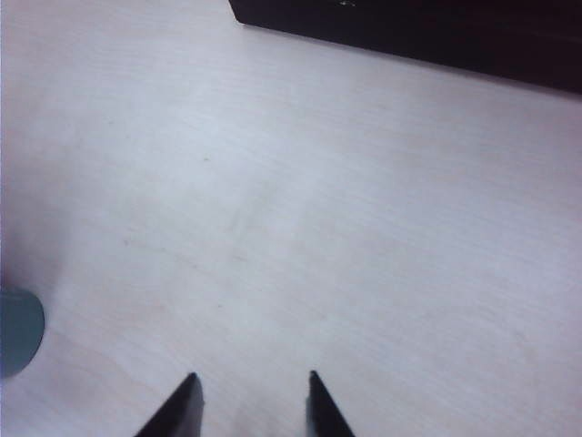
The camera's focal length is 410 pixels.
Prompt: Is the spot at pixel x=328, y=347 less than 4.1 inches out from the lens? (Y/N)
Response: N

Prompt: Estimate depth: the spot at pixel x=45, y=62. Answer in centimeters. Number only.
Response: 29.4

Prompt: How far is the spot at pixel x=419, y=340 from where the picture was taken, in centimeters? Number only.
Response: 17.2

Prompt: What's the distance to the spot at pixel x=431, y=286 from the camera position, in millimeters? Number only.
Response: 177

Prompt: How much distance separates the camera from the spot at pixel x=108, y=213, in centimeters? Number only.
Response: 23.6

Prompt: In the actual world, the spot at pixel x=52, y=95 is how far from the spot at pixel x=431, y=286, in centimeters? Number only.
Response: 27.0

